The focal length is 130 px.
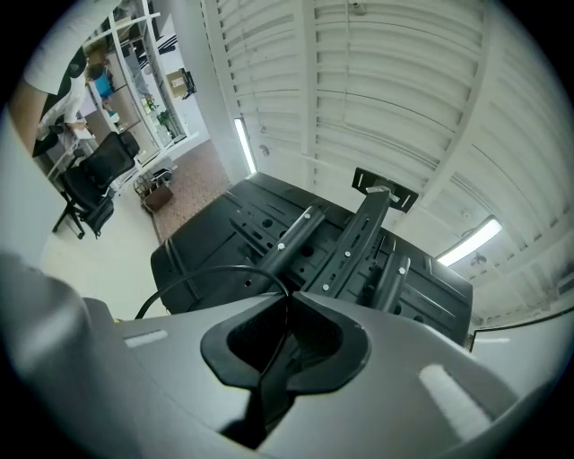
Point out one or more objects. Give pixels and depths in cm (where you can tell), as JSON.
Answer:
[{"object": "screen stand", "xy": [364, 236], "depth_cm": 30.3}, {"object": "thin black cable", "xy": [206, 270]}]

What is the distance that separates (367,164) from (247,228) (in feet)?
5.384

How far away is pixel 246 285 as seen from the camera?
0.726ft

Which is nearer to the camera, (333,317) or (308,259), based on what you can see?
(333,317)

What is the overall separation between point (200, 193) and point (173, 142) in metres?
2.171

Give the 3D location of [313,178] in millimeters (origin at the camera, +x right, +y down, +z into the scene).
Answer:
(410, -782, 2119)

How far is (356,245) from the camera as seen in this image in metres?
0.292

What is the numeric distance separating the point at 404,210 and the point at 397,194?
0.267 ft

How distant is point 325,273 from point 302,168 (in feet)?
6.092

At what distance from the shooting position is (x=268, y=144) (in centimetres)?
215.8

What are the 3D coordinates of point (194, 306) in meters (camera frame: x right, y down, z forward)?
(-0.267, 0.225, 0.306)

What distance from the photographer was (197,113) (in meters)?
3.665

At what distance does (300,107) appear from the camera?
1195 mm

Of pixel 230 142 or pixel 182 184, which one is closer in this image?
pixel 230 142

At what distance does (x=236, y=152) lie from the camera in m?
2.891

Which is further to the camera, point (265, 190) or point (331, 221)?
point (265, 190)

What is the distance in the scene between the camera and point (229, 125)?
2.299m

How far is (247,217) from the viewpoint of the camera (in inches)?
15.17
